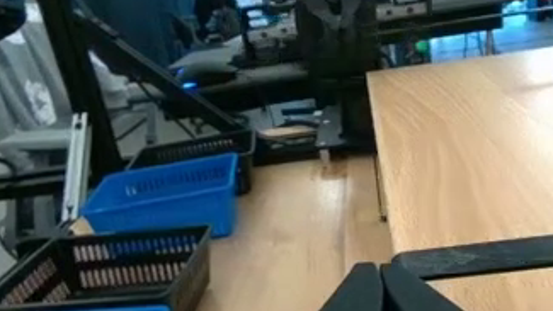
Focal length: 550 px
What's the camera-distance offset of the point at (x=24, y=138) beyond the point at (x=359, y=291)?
833 mm
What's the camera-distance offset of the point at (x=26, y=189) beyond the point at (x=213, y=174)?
190 mm
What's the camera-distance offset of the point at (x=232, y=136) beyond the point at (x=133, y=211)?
191 mm
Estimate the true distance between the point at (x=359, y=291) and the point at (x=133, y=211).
511 mm
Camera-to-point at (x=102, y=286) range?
523 mm
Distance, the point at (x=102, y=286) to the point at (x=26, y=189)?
416 mm
